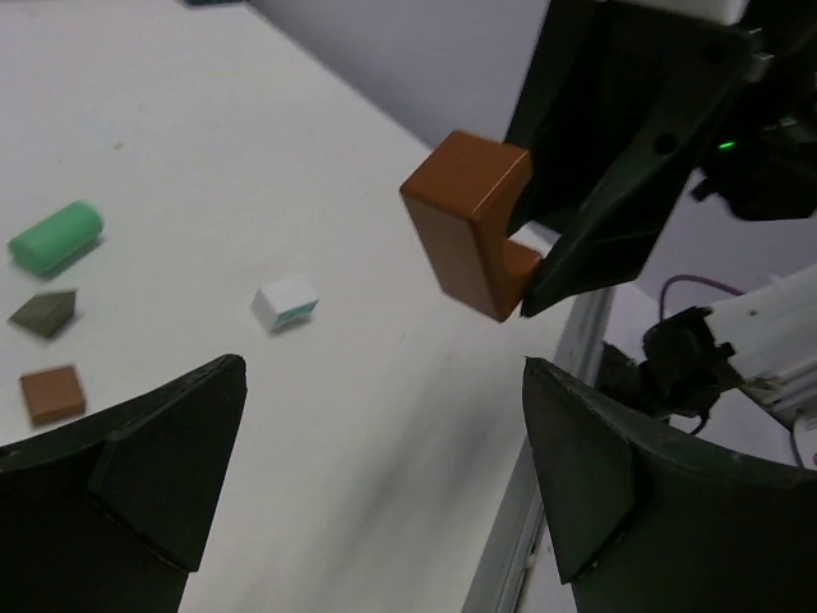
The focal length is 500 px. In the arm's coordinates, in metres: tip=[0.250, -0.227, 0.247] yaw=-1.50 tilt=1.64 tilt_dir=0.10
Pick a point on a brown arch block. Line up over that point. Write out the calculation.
Brown arch block: pixel (461, 197)
Spot straight below the gripper: (217, 575)
Offset right in the picture ≈ 0.004 m
Offset up in the picture ≈ 0.033 m
Picture right, in the arm's axes = (cos(yaw), sin(yaw)) = (cos(-1.50), sin(-1.50)) = (0.071, -0.997)
Picture up, in the arm's axes = (-sin(yaw), cos(yaw)) = (0.997, 0.071)
Move = offset right · picture right + offset up · picture up = 0.004 · (0.071, -0.997) + 0.033 · (0.997, 0.071) = (0.033, -0.002) m
Target = tip + move = (0.250, -0.227) + (0.033, -0.002) = (0.283, -0.229) m
Distance to move = √(0.033² + (-0.002)²) = 0.033 m
Lined up already (within 0.02 m)? 0.033 ≥ 0.02, so no
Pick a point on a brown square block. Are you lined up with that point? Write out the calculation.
Brown square block: pixel (52, 392)
Spot straight below the gripper: (217, 575)
Offset right in the picture ≈ -0.125 m
Offset up in the picture ≈ 0.083 m
Picture right, in the arm's axes = (cos(yaw), sin(yaw)) = (cos(-1.50), sin(-1.50)) = (0.071, -0.997)
Picture up, in the arm's axes = (-sin(yaw), cos(yaw)) = (0.997, 0.071)
Move = offset right · picture right + offset up · picture up = -0.125 · (0.071, -0.997) + 0.083 · (0.997, 0.071) = (0.074, 0.131) m
Target = tip + move = (0.250, -0.227) + (0.074, 0.131) = (0.324, -0.096) m
Distance to move = √(0.074² + 0.131²) = 0.150 m
Lined up (within 0.02 m)? 0.150 ≥ 0.02, so no
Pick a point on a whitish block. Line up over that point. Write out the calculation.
Whitish block: pixel (285, 300)
Spot straight below the gripper: (217, 575)
Offset right in the picture ≈ -0.002 m
Offset up in the picture ≈ 0.203 m
Picture right, in the arm's axes = (cos(yaw), sin(yaw)) = (cos(-1.50), sin(-1.50)) = (0.071, -0.997)
Picture up, in the arm's axes = (-sin(yaw), cos(yaw)) = (0.997, 0.071)
Move = offset right · picture right + offset up · picture up = -0.002 · (0.071, -0.997) + 0.203 · (0.997, 0.071) = (0.202, 0.016) m
Target = tip + move = (0.250, -0.227) + (0.202, 0.016) = (0.452, -0.211) m
Distance to move = √(0.202² + 0.016²) = 0.203 m
Lined up already (within 0.02 m)? 0.203 ≥ 0.02, so no
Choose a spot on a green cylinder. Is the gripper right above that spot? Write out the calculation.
Green cylinder: pixel (38, 249)
Spot straight below the gripper: (217, 575)
Offset right in the picture ≈ -0.175 m
Offset up in the picture ≈ 0.175 m
Picture right, in the arm's axes = (cos(yaw), sin(yaw)) = (cos(-1.50), sin(-1.50)) = (0.071, -0.997)
Picture up, in the arm's axes = (-sin(yaw), cos(yaw)) = (0.997, 0.071)
Move = offset right · picture right + offset up · picture up = -0.175 · (0.071, -0.997) + 0.175 · (0.997, 0.071) = (0.162, 0.187) m
Target = tip + move = (0.250, -0.227) + (0.162, 0.187) = (0.412, -0.040) m
Distance to move = √(0.162² + 0.187²) = 0.247 m
Lined up (within 0.02 m)? 0.247 ≥ 0.02, so no
